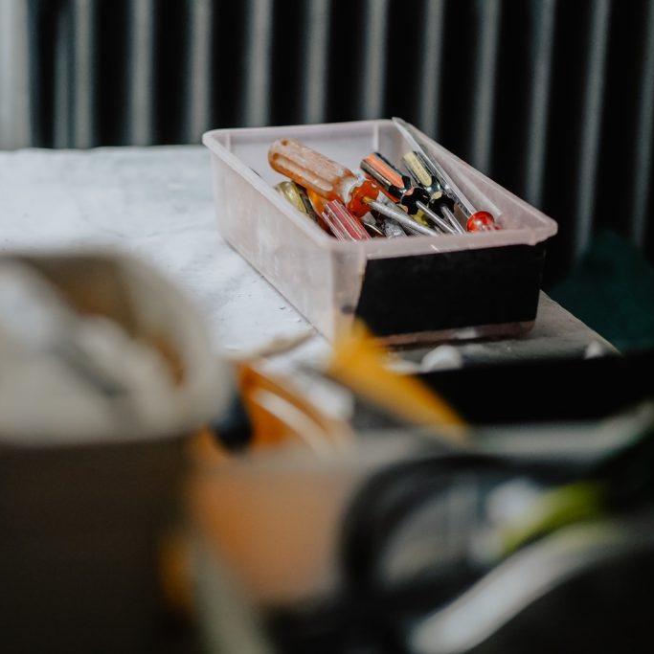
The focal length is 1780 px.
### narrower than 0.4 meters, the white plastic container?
Yes.

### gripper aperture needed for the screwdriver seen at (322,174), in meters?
0.03

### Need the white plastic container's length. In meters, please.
0.27

